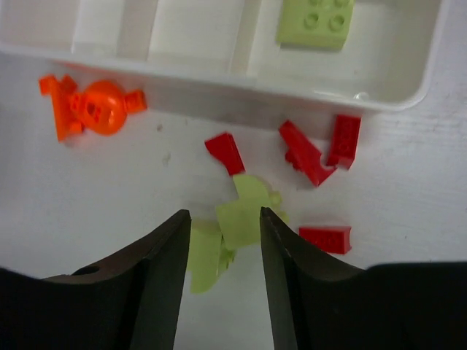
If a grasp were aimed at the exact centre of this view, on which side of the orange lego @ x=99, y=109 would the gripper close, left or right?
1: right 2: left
1

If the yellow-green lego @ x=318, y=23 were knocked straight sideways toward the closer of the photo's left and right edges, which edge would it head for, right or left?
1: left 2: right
2

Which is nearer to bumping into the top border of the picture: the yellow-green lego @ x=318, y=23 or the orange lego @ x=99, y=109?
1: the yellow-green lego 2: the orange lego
1

